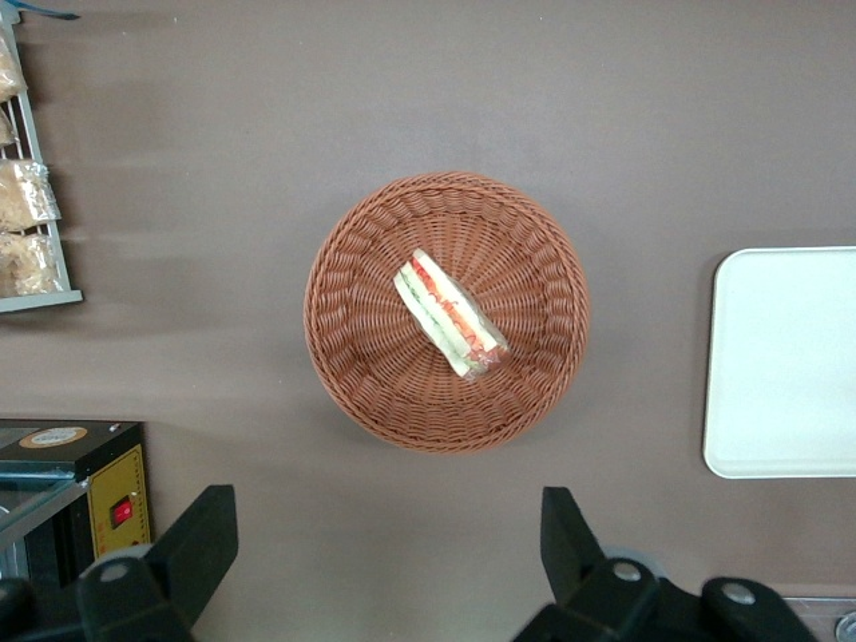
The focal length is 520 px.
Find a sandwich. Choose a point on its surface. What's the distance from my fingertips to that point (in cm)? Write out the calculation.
Where the fingertips would meet: pixel (393, 494), depth ≈ 16.3 cm
Sandwich: pixel (450, 314), depth ≈ 49.0 cm
Forward = object depth - fingertip depth = 49.0 - 16.3 = 32.7 cm
Right of the fingertips ≈ 2.9 cm
Down from the fingertips ≈ -6.5 cm
Straight-line distance = √(forward² + right² + down²) = √(32.7² + 2.9² + (-6.5)²) = 33.5 cm
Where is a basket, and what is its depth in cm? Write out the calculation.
Position in the image: (349, 360)
Edges: (304, 312), (589, 312)
Span in the image = 589 - 304 = 285 px
True span ≈ 29.2 cm
Distance from the camera = focal length × true span / span in the image = 520 × 29.2 / 285 = 53.3 cm
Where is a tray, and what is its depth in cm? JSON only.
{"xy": [791, 363], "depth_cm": 58.3}
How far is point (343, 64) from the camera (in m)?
0.550
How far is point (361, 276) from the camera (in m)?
0.572
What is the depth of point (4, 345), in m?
0.613
